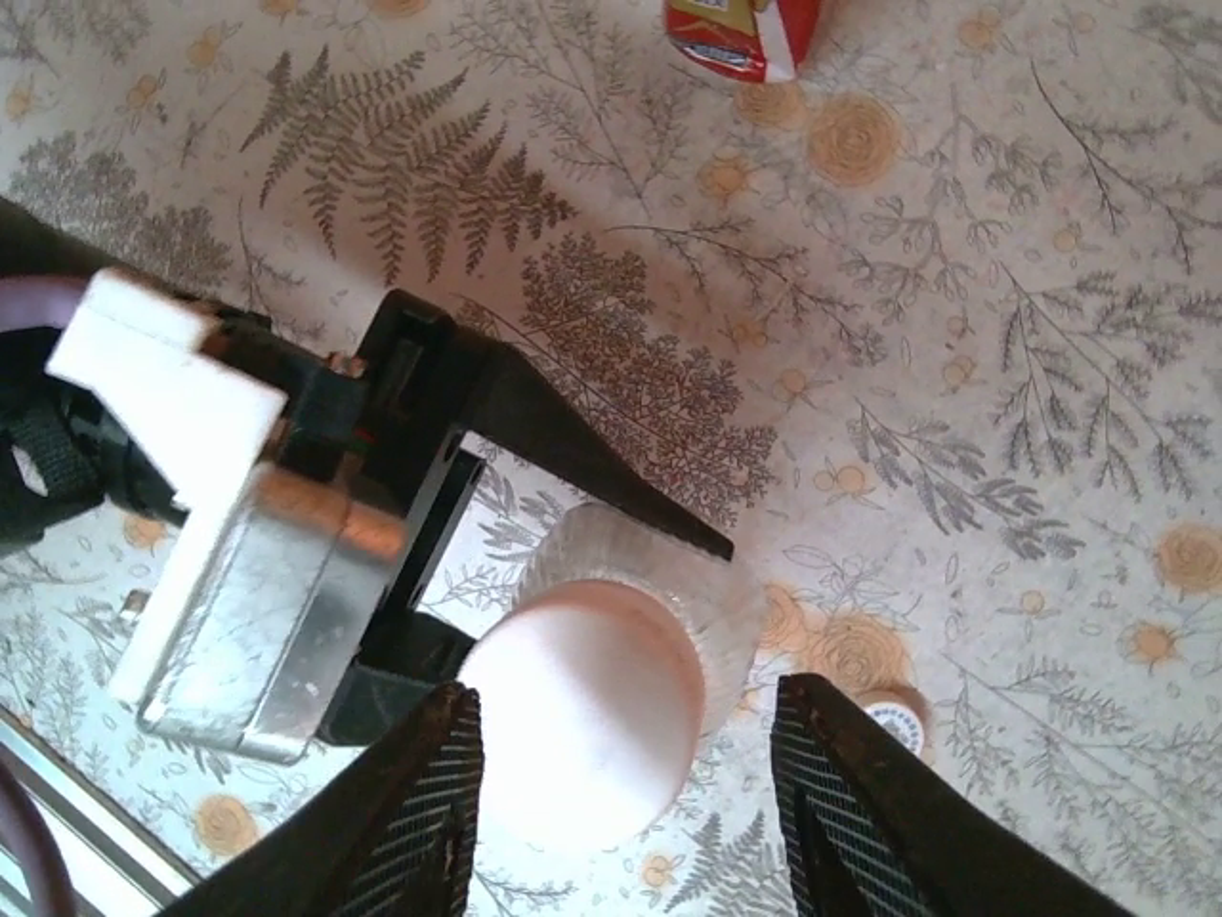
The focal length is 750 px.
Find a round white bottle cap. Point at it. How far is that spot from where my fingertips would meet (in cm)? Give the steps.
Where the fingertips would meet: pixel (629, 714), depth ≈ 9.6 cm
Round white bottle cap: pixel (587, 679), depth ≈ 11.5 cm
Forward = object depth − fingertip depth = 11.5 − 9.6 = 1.9 cm
Right of the fingertips ≈ -0.6 cm
Down from the fingertips ≈ 0.1 cm
Total distance = √(forward² + right² + down²) = √(1.9² + (-0.6)² + 0.1²) = 2.0 cm
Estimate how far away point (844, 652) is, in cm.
31.0
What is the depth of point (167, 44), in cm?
34.2
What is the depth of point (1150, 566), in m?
0.298
